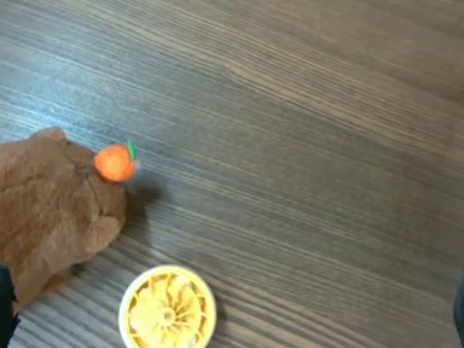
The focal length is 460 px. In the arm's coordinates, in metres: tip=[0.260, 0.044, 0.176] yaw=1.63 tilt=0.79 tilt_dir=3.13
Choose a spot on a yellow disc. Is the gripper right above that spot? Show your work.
Yellow disc: at (168, 310)
Where the gripper would land: (210, 285)
Error right in the picture: about -0.022 m
Error up in the picture: about -0.013 m
Picture right, in the arm's axes = (cos(yaw), sin(yaw)) = (cos(1.63), sin(1.63)) = (-0.059, 0.998)
Picture up, in the arm's axes = (-sin(yaw), cos(yaw)) = (-0.998, -0.059)
Move = error right * picture right + error up * picture up = -0.022 * (-0.059, 0.998) + (-0.013) * (-0.998, -0.059) = (0.014, -0.021) m
New position = tip + move = (0.260, 0.044) + (0.014, -0.021) = (0.274, 0.023) m
Distance to move = sqrt(0.014^2 + (-0.021)^2) = 0.025 m
Lined up (within 0.02 m)? 0.025 >= 0.02, so no
